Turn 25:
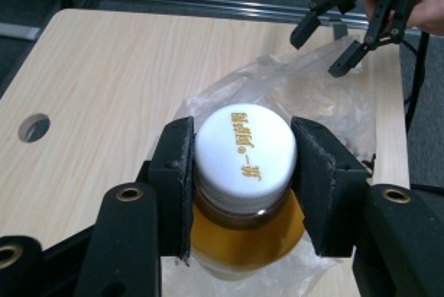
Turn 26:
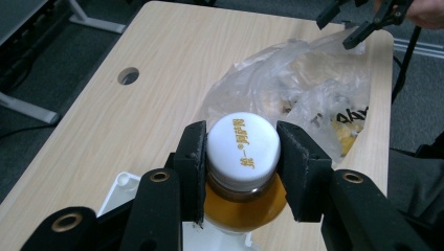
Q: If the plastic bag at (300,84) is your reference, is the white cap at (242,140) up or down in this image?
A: down
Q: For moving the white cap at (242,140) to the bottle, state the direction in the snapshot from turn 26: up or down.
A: down
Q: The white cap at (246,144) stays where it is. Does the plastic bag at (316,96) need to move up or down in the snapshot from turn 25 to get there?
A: down
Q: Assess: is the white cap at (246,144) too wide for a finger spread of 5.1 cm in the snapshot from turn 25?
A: Nope
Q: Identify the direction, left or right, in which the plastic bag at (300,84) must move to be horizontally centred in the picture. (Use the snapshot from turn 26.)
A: left
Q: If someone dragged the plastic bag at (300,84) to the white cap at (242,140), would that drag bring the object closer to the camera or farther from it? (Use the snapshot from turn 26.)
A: closer
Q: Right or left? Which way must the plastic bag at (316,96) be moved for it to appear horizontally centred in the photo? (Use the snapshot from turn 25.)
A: left
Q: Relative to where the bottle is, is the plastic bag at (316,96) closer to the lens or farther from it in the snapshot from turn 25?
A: farther
